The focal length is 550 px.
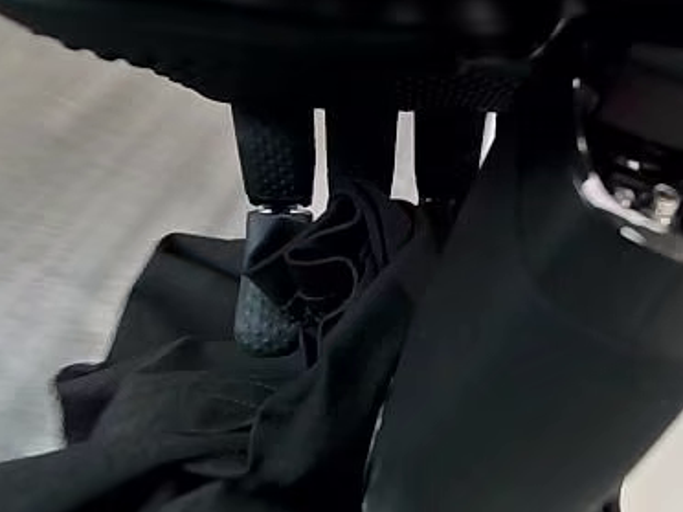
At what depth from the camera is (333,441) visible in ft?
0.305

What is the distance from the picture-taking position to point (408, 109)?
10.5cm

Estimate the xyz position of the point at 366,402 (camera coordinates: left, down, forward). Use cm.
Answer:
(-0.4, 2.4, 9.3)

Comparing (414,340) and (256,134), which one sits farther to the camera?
(256,134)

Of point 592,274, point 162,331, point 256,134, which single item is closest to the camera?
point 592,274

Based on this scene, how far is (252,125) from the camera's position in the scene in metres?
0.133

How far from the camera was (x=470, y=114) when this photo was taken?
117 mm

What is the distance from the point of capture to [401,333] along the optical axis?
0.092 meters

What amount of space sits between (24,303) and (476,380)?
58.1cm

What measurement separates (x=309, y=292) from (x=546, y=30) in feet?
0.287

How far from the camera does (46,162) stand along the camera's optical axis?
62.2cm

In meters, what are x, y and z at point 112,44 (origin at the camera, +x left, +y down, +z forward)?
(0.029, -0.027, 0.074)

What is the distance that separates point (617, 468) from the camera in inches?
2.75

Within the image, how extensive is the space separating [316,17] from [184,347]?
4.56 inches

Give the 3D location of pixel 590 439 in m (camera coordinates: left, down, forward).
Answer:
(-0.030, 0.022, 0.066)

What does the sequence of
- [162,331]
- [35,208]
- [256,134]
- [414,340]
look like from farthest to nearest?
1. [35,208]
2. [162,331]
3. [256,134]
4. [414,340]

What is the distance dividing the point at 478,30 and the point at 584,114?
0.050 feet

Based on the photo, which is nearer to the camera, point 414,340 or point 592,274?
point 592,274

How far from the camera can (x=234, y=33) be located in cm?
6.6

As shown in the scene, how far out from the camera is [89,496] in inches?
4.17

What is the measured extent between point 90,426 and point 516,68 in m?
0.171

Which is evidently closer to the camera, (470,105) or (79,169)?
(470,105)
